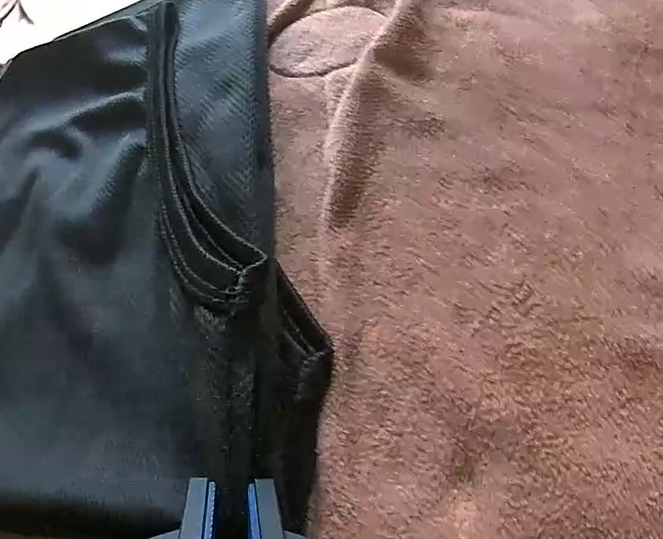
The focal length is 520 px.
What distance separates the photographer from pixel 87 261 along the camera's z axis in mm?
205

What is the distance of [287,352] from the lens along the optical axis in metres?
0.156

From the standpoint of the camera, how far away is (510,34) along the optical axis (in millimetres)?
202

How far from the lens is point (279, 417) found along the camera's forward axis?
0.146 metres

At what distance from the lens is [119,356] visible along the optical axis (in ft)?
0.573

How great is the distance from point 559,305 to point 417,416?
2.04 inches

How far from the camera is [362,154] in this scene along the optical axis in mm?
190

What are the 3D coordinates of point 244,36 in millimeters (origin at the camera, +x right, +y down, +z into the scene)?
(-37, -113, 235)

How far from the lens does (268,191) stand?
19.2 cm

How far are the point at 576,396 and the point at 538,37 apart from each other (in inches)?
5.89

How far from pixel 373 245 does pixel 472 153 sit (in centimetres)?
4.9

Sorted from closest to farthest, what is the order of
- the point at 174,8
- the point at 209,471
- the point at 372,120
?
the point at 209,471, the point at 372,120, the point at 174,8

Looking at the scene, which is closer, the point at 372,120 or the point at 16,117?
the point at 372,120

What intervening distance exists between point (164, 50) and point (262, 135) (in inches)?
3.72

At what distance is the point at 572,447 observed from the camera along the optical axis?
4.75 inches

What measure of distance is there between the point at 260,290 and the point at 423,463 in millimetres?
70

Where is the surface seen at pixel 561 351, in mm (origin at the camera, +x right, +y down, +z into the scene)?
(64, 20, 135)

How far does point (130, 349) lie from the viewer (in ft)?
0.572

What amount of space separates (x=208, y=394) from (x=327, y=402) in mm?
36

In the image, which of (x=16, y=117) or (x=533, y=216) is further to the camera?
(x=16, y=117)

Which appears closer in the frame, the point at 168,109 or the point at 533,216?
the point at 533,216

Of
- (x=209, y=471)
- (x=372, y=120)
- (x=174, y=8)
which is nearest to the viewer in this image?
(x=209, y=471)

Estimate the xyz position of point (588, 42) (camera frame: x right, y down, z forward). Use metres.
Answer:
(0.111, -0.098, 0.189)
